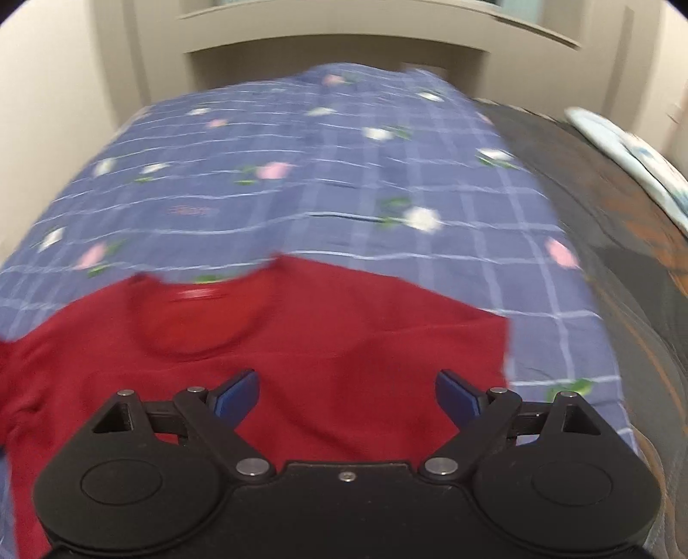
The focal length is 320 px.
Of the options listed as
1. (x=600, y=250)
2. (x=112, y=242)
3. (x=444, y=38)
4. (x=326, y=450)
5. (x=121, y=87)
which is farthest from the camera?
(x=121, y=87)

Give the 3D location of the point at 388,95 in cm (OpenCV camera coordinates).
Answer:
(9.0, -45.8, 62.6)

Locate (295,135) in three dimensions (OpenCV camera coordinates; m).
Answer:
(-0.095, -0.290, 0.521)

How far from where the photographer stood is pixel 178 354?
0.242m

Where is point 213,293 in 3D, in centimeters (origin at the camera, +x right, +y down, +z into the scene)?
(-12.9, -0.3, 28.8)

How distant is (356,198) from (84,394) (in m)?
0.361

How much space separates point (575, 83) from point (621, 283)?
1378mm

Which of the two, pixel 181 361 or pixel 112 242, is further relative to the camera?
pixel 112 242

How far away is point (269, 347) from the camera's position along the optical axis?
0.237m

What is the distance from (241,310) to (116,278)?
0.185 metres

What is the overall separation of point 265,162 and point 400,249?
277 mm

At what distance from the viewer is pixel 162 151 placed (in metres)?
0.517

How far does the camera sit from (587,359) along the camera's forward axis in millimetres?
232

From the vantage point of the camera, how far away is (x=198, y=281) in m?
0.306

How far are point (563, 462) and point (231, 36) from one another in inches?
62.37

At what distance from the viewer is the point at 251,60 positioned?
4.372 ft

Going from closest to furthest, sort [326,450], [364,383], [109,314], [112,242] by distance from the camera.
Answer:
[326,450] < [364,383] < [109,314] < [112,242]

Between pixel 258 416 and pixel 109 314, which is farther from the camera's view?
pixel 109 314

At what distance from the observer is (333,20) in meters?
0.950

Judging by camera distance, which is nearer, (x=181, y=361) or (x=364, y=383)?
(x=364, y=383)

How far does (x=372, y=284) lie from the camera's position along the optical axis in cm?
27.0

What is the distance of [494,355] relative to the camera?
8.79 inches

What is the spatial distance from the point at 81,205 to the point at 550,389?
0.723 metres
